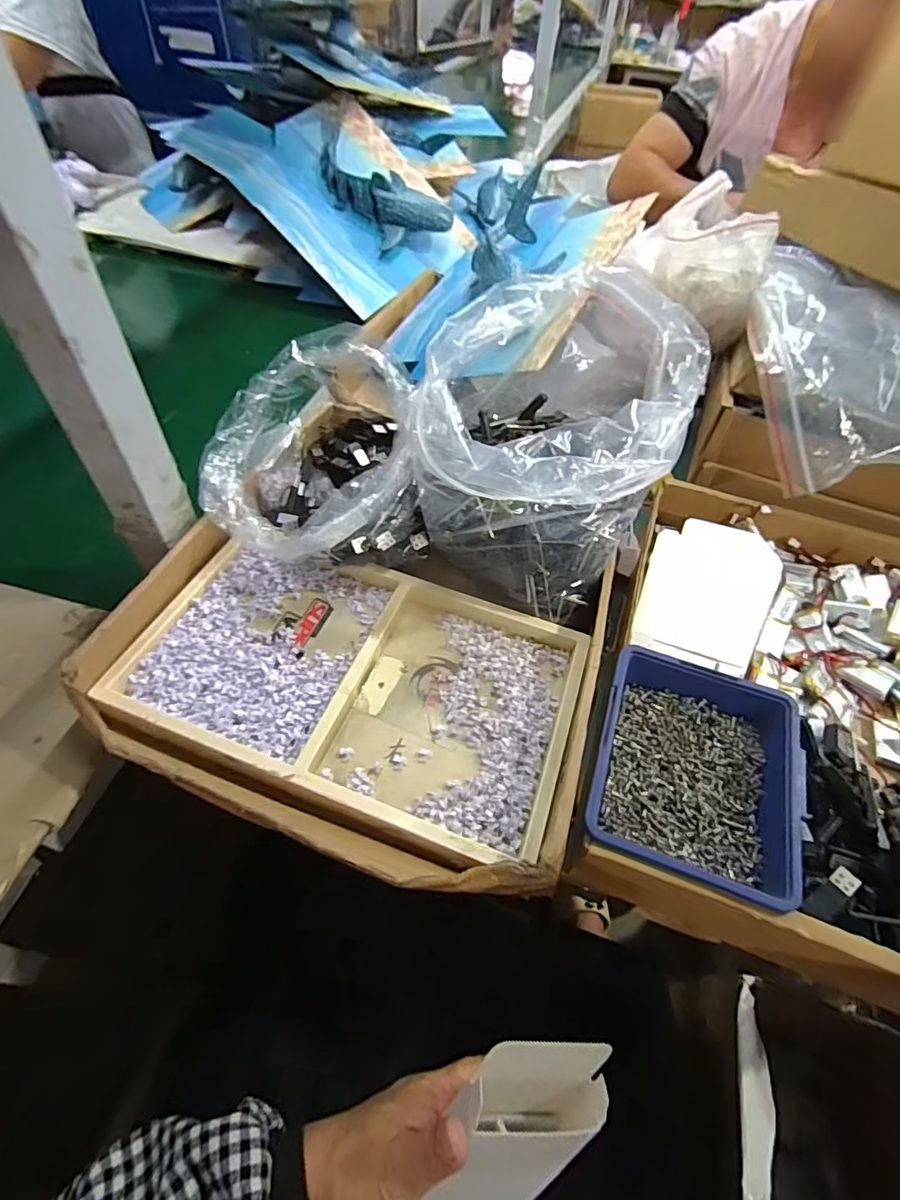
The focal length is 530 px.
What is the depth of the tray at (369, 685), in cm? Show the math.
Edge pixels: (141, 621), (560, 764)
Physical size ≈ 34.0 cm
Apparent size = √((560 − 141)² + (764 − 621)²) = 443 px
Distance = focal length × physical size / apparent size = 530 × 34.0 / 443 = 40.7 cm
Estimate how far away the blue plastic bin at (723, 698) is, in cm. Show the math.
Edge pixels: (598, 747), (804, 813)
Physical size ≈ 14.5 cm
Apparent size = √((804 − 598)² + (813 − 747)²) = 216 px
Distance = focal length × physical size / apparent size = 530 × 14.5 / 216 = 35.6 cm
